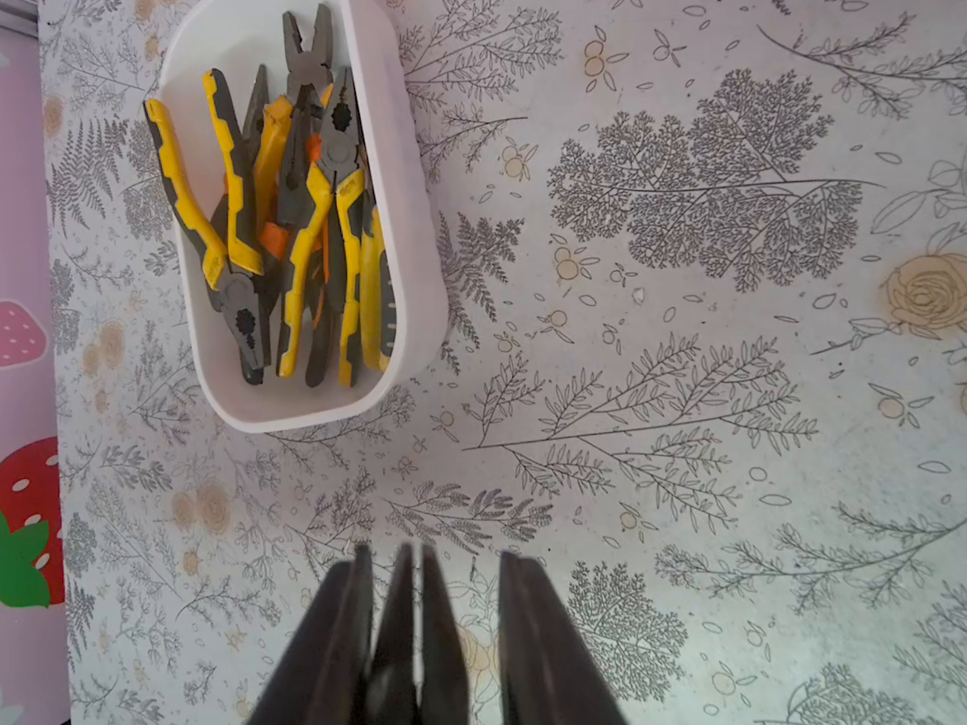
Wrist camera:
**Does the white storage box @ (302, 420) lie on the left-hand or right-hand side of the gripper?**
Left.

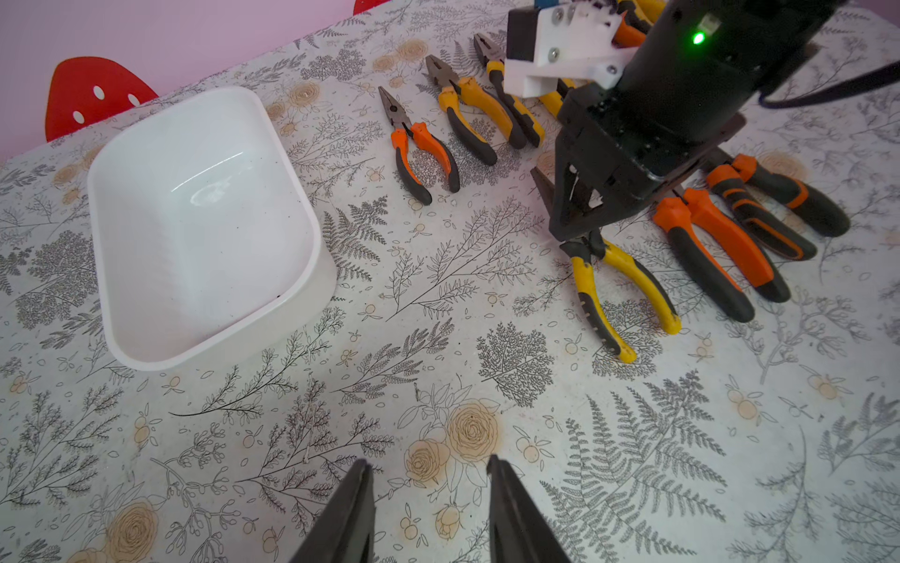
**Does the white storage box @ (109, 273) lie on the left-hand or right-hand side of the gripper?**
Left.

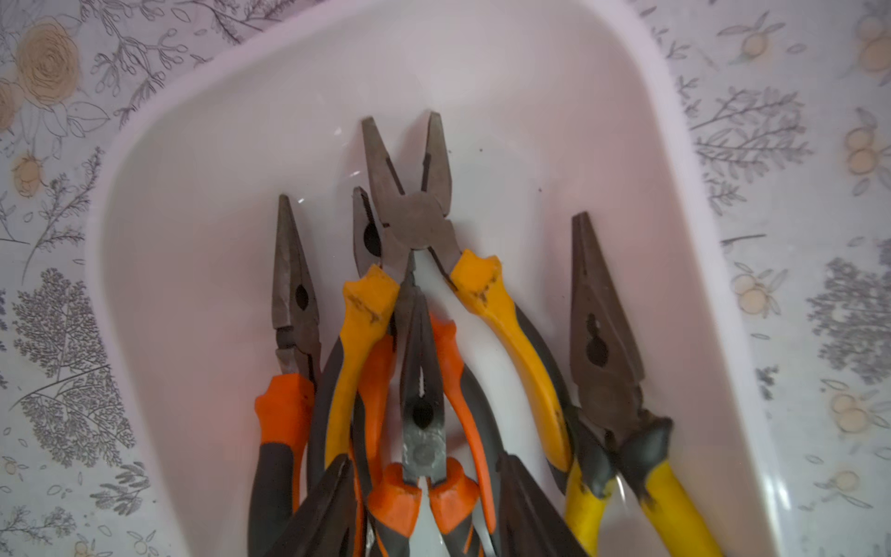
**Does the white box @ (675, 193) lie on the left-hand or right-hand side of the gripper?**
Right.

